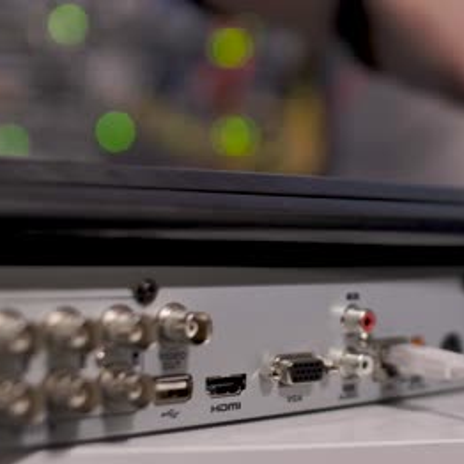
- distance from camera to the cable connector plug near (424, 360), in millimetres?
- 607 millimetres
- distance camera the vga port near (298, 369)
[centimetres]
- 59 centimetres
